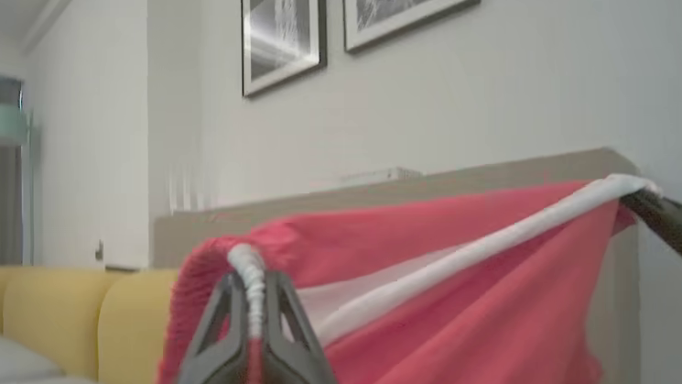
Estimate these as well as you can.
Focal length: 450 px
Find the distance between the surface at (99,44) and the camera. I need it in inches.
85.3 in
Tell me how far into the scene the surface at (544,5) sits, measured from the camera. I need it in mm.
1194 mm
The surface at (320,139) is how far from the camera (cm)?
156.6 cm
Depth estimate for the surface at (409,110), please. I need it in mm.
1376 mm
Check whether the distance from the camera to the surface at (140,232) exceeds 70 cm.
yes
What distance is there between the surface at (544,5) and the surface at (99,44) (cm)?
196.2 cm
